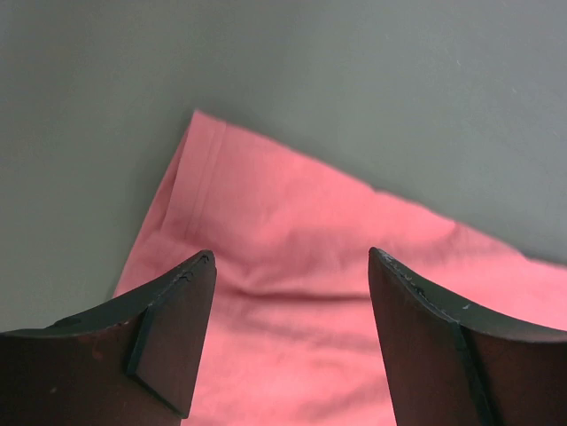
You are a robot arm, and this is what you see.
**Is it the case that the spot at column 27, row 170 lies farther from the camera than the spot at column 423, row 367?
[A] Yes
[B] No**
[A] Yes

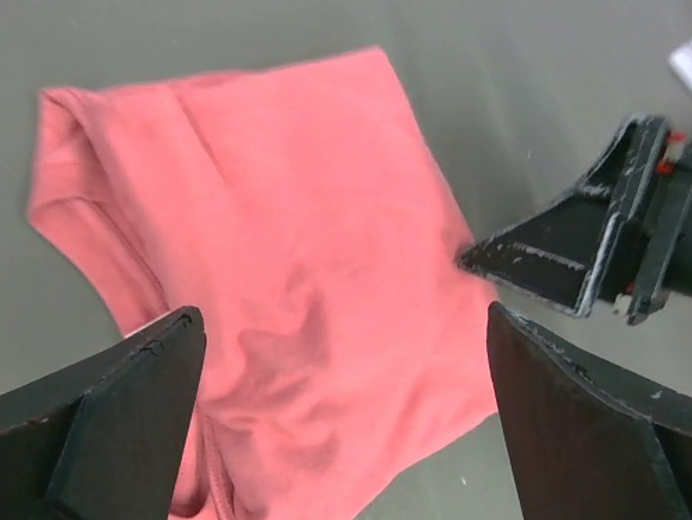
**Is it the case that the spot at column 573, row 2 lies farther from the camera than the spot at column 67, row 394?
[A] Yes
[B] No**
[A] Yes

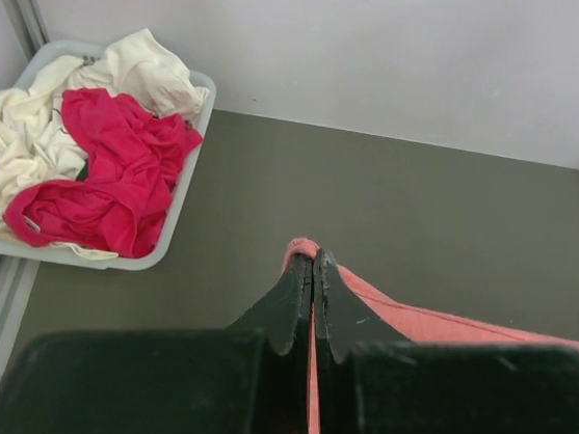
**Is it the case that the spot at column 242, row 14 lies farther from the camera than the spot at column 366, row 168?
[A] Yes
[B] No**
[B] No

